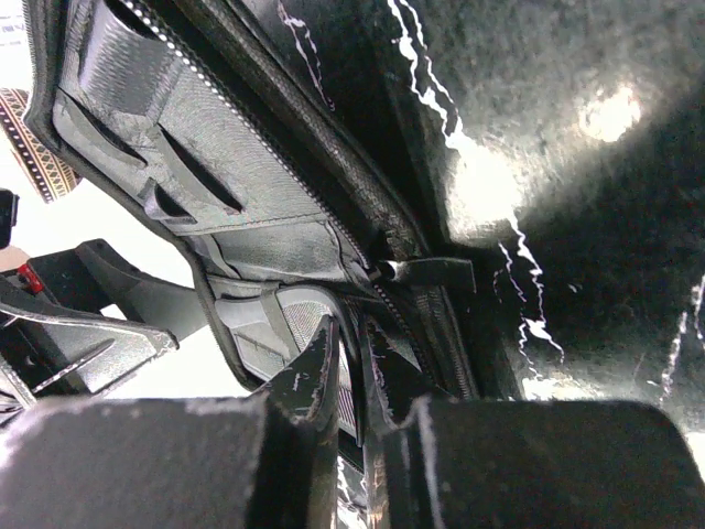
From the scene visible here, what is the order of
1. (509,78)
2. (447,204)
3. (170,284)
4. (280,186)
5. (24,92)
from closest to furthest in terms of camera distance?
1. (509,78)
2. (447,204)
3. (280,186)
4. (170,284)
5. (24,92)

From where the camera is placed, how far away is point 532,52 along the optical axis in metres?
0.076

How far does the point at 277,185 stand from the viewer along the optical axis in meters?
0.135

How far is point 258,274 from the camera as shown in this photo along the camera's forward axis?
0.209 metres

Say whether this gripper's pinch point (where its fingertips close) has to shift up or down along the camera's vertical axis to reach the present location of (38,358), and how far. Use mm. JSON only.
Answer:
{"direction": "down", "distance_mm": 31}

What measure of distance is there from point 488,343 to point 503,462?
0.302 ft

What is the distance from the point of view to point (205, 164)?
15.0 centimetres

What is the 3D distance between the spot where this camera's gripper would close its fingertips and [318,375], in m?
0.054

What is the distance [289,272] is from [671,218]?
0.134 meters

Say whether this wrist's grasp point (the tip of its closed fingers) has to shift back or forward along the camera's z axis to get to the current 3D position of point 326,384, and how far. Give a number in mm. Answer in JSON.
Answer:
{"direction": "back", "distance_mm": 56}

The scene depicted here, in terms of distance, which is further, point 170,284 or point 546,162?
point 170,284

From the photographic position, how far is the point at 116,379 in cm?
24.1

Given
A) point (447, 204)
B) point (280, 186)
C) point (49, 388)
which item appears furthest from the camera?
point (49, 388)

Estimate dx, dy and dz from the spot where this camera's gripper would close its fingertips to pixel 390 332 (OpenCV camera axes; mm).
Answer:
(12, 1, -12)

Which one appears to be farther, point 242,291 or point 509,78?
point 242,291

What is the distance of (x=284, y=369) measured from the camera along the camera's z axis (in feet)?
0.315

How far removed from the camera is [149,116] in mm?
140

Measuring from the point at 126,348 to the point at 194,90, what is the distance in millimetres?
175

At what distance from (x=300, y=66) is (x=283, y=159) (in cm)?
4.7

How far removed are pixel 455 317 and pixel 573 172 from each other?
5.5 cm

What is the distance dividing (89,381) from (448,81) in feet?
0.826

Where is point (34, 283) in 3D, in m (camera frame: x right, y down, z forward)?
(-0.209, 0.010, 0.277)

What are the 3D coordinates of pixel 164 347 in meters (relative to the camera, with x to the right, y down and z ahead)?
(-0.106, 0.043, 0.236)

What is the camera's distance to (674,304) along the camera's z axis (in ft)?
0.252

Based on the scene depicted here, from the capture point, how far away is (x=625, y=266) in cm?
8.0

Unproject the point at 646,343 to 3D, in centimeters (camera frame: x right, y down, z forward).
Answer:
(5.7, 1.5, 8.5)
